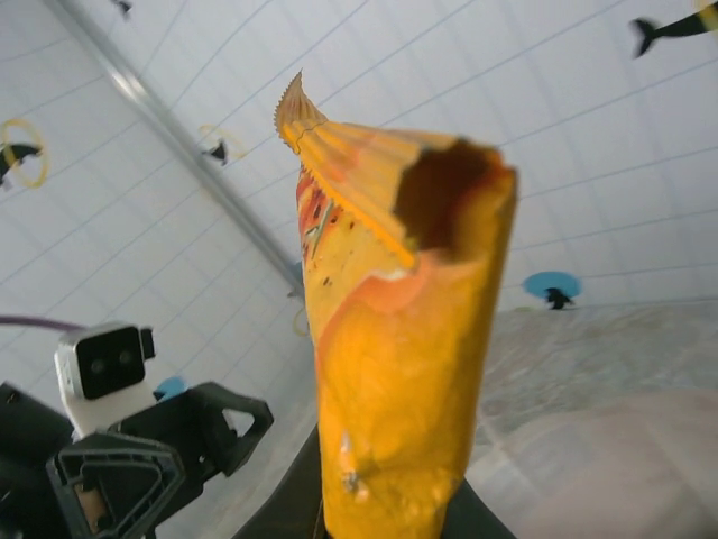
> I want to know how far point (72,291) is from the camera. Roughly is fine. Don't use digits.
thirty inches
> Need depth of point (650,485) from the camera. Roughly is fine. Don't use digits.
eleven inches
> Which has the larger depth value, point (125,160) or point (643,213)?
point (125,160)
